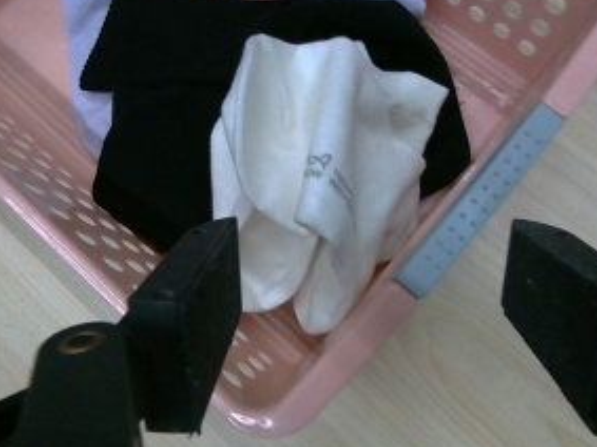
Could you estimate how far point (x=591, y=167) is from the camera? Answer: Approximately 22.0 cm
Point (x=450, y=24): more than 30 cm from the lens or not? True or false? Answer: False
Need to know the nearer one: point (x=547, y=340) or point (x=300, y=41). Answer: Point (x=547, y=340)
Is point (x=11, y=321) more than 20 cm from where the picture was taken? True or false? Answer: True
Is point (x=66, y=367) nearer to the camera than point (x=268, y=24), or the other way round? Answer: Point (x=66, y=367)
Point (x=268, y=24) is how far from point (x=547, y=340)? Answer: Approximately 19.1 cm
